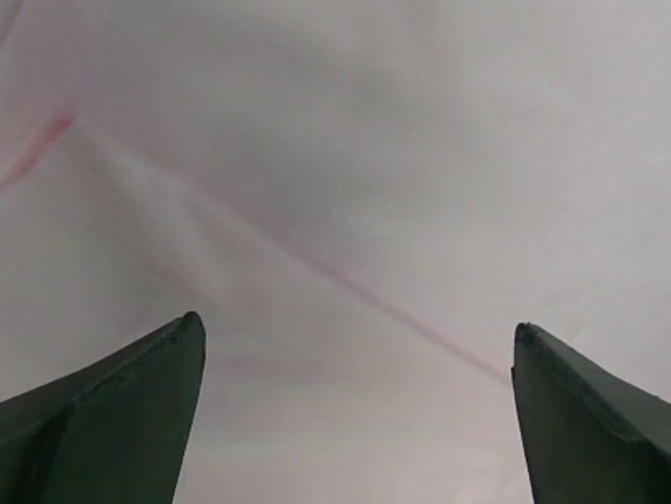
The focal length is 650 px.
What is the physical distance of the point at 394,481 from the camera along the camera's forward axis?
29.1 centimetres

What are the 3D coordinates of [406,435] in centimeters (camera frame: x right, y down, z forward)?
(3.1, 8.1, 28.2)

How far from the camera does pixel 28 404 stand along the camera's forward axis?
9.6 centimetres

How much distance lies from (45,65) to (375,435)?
187 millimetres

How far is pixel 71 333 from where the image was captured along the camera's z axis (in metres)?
0.196

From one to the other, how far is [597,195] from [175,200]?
18.2 cm

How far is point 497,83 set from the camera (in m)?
0.228

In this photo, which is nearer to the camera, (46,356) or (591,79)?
(46,356)

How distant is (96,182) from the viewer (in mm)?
182

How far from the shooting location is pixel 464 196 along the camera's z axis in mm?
242

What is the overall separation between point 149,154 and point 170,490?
0.095 metres

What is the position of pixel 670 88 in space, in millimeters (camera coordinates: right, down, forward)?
(145, -71, 270)

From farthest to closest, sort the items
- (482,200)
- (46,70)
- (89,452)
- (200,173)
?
(482,200), (200,173), (46,70), (89,452)

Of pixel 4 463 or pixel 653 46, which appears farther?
pixel 653 46

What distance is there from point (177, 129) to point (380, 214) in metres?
0.077

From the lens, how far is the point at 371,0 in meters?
0.196

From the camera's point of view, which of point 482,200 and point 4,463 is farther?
point 482,200

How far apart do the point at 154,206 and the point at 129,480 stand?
0.098 meters

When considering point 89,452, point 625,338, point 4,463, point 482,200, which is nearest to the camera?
point 4,463

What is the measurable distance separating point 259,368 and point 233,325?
2.2cm

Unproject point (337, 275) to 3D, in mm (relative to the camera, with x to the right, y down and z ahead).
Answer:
(1, 9, 231)

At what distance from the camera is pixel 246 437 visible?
0.242 m

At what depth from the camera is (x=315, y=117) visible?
203 millimetres
